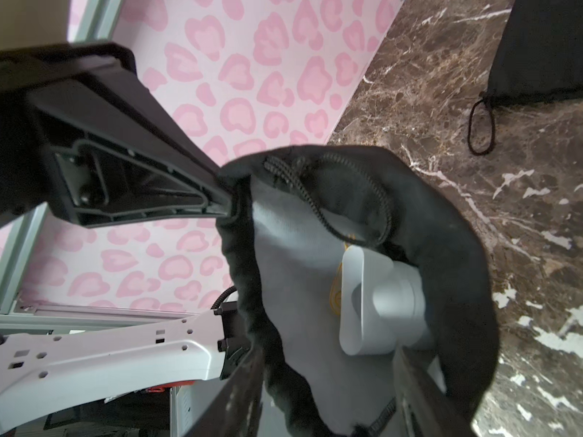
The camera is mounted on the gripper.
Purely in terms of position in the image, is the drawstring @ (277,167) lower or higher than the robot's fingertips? higher
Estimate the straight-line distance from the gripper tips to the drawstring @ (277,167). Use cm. 8.0 cm
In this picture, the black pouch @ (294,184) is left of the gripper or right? left
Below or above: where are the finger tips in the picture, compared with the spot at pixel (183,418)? above
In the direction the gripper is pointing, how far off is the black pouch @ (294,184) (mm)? 49 mm
